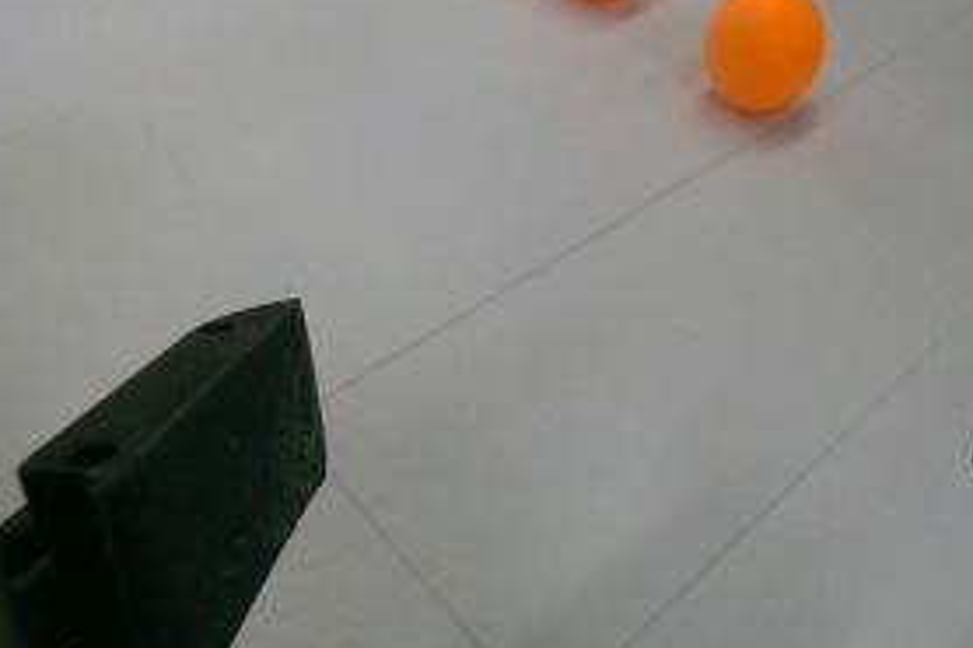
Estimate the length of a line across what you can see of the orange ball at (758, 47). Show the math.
Actual span ≈ 3.8 cm
Edges: (705, 47), (824, 47)
Span in pixels = 824 - 705 = 119 px
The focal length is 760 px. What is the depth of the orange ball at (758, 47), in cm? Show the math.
Depth = focal length * actual span / span in pixels = 760 * 3.8 / 119 = 24.3 cm
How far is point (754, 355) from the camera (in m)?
0.200
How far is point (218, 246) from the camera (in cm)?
21.1
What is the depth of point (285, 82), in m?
0.265
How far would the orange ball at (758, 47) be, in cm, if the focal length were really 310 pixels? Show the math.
Depth = focal length * actual span / span in pixels = 310 * 3.8 / 119 = 9.9 cm
